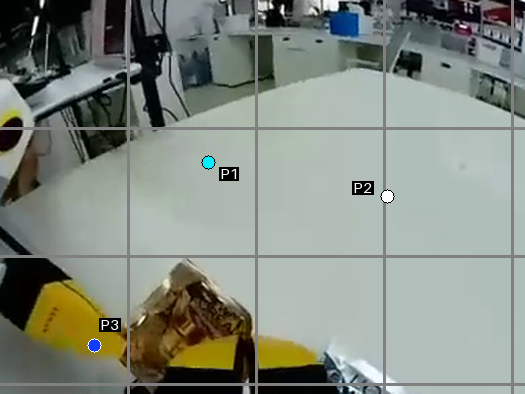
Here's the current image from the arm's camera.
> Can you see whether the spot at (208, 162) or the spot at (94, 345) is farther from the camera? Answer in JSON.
{"result": "spot at (208, 162)"}
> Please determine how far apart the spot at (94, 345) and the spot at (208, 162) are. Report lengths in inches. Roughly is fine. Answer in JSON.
{"result_in": 13}
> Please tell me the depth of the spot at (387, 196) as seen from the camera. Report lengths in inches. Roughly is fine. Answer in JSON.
{"result_in": 12}
